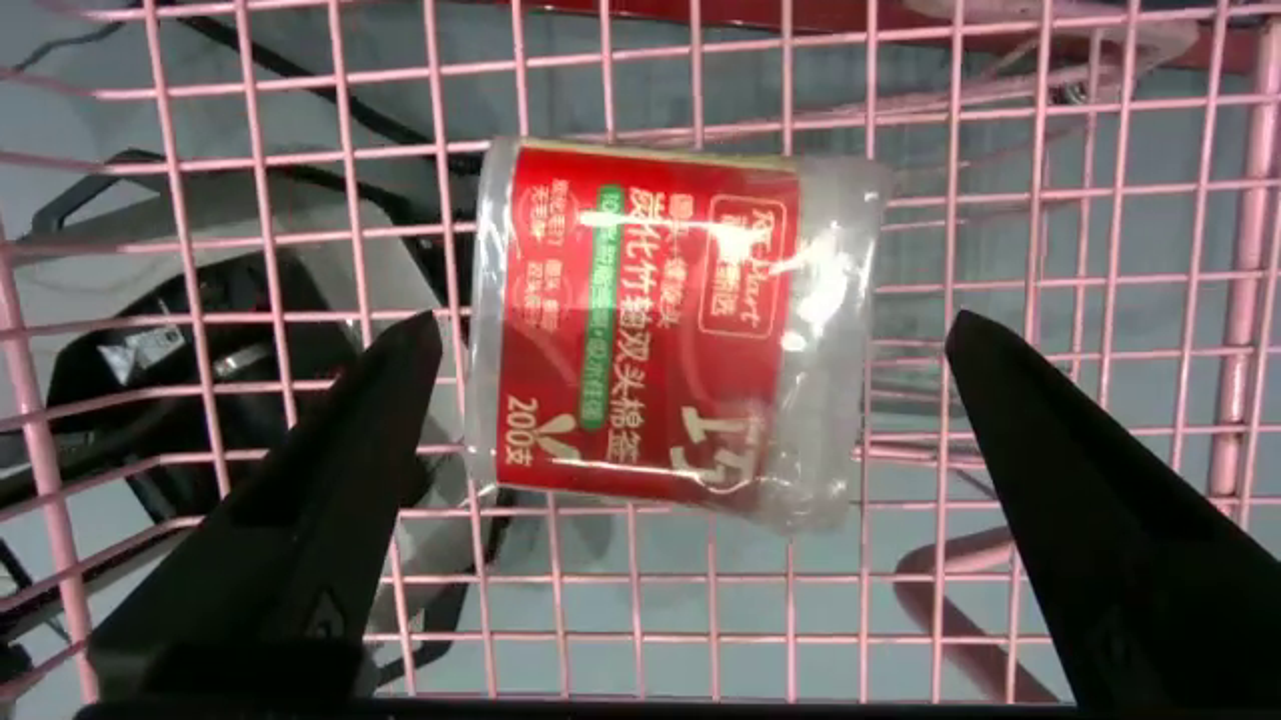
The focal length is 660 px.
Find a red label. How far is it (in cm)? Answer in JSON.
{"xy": [661, 331], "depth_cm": 14.1}
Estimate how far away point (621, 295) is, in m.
0.140
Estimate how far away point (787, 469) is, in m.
0.145
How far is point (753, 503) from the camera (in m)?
0.148
